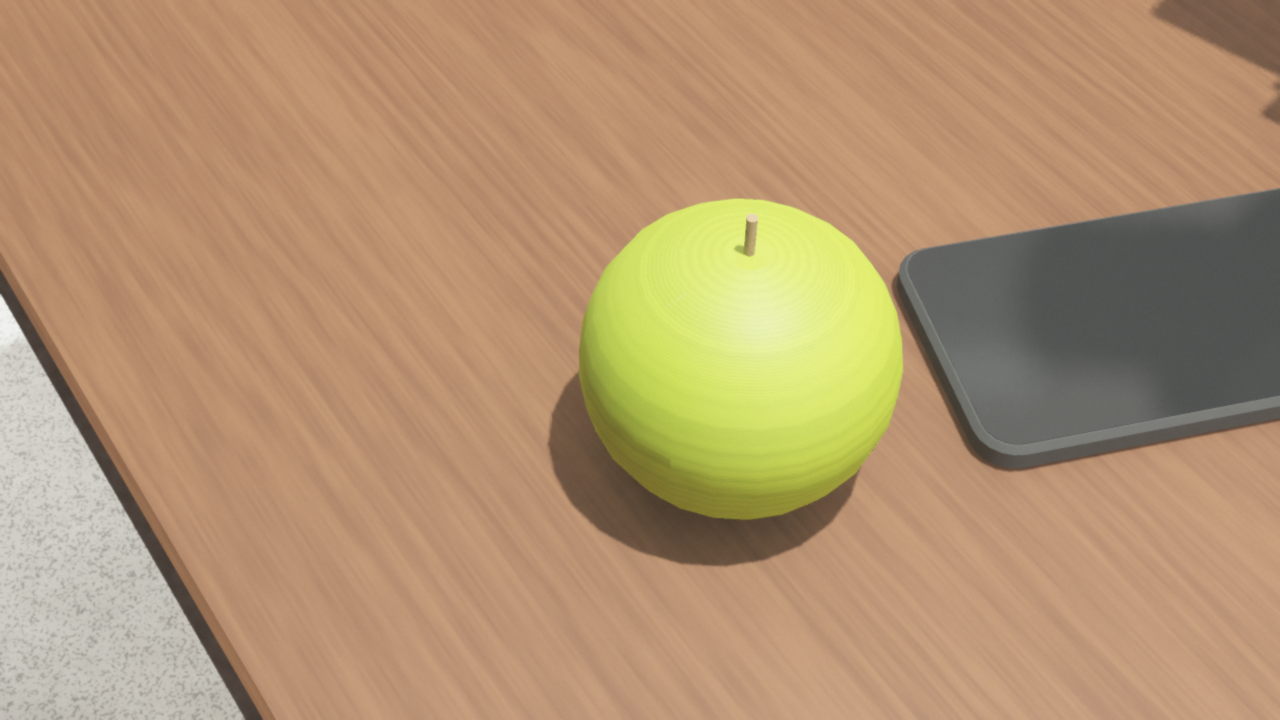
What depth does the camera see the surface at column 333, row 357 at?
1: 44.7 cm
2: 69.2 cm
1
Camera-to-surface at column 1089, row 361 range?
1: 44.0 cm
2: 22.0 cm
1
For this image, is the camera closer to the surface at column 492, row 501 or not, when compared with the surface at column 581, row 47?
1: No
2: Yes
2
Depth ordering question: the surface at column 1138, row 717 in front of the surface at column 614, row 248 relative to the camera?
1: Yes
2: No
1
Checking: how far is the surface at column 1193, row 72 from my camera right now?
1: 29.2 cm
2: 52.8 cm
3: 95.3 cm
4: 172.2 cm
2
